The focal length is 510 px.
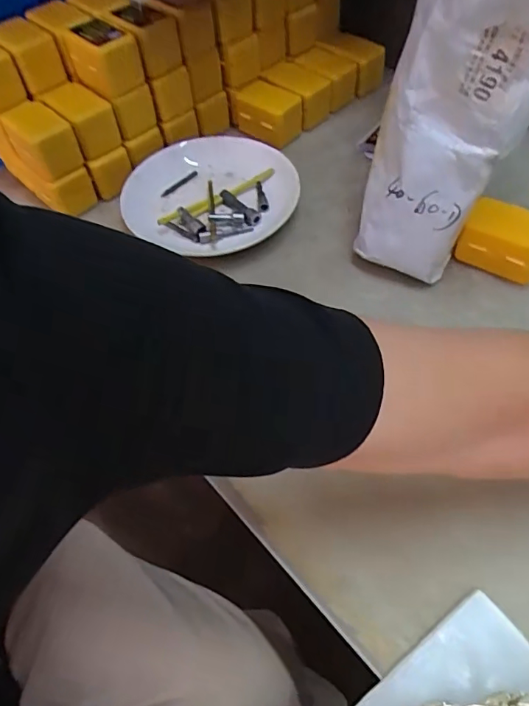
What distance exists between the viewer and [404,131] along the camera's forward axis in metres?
0.449

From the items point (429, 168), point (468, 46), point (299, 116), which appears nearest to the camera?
point (468, 46)

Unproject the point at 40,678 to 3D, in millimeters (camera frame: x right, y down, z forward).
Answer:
(-219, 318, 495)

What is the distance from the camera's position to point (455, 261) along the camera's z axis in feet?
1.748

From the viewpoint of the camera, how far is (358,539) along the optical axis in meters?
0.392

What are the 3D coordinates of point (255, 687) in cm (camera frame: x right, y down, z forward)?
(-0.9, 32.9, 49.6)

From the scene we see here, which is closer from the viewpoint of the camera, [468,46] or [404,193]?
[468,46]

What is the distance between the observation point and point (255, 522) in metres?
0.405

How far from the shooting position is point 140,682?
50.2 centimetres

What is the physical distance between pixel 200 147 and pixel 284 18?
0.637 feet

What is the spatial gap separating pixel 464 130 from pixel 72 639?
591mm

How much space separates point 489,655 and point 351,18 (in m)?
0.792

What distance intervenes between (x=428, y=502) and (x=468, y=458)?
151mm

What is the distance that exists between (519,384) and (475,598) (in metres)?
0.189

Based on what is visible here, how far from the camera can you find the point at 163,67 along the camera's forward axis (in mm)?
576

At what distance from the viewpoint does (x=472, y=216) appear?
495 mm

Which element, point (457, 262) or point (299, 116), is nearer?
point (457, 262)

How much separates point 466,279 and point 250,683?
0.455 metres

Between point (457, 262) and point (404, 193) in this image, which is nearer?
point (404, 193)

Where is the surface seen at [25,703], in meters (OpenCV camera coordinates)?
(-0.235, 0.344, 0.496)

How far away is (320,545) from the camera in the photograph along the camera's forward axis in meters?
0.392

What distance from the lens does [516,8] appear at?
1.132ft

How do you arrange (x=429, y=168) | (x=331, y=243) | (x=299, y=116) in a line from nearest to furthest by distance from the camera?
(x=429, y=168), (x=331, y=243), (x=299, y=116)
